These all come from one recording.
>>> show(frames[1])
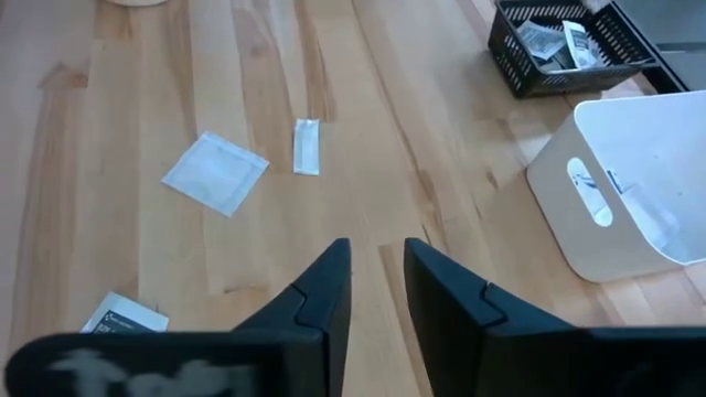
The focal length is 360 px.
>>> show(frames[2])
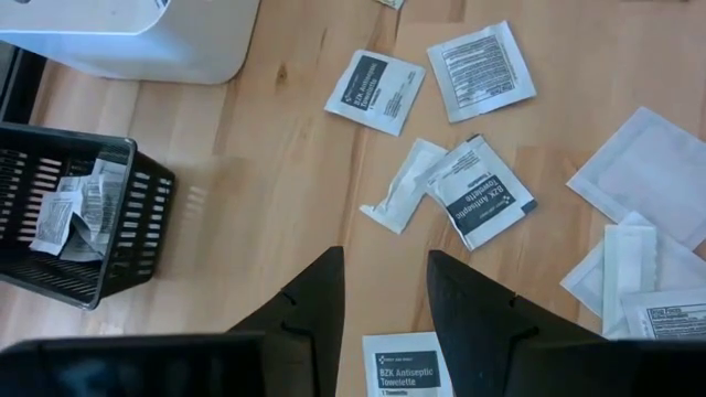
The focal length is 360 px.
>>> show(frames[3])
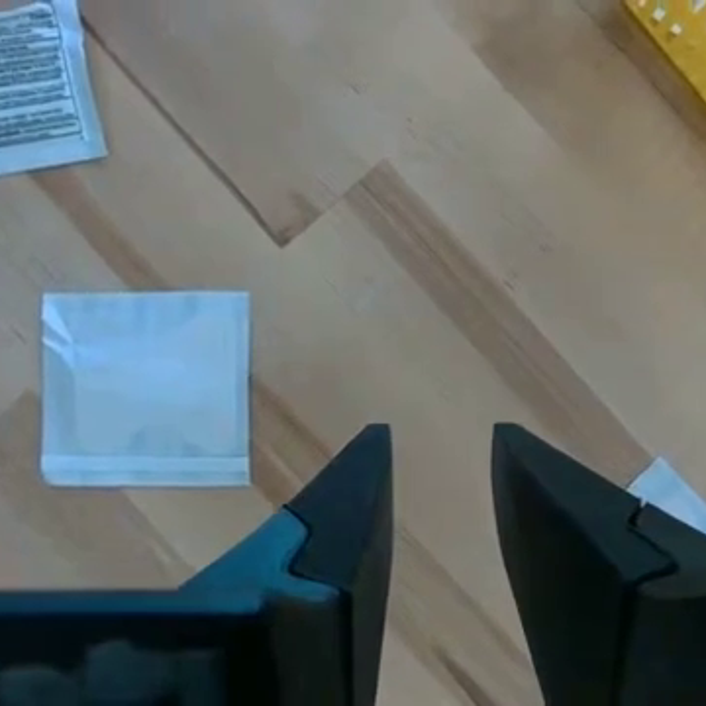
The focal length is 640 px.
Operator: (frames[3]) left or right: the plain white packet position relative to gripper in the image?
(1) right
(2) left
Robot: 2
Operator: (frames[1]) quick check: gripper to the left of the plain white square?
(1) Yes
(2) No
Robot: 2
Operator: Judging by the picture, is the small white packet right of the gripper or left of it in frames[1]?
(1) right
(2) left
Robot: 2
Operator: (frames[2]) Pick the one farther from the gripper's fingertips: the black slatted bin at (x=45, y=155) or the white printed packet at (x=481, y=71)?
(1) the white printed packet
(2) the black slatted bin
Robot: 2
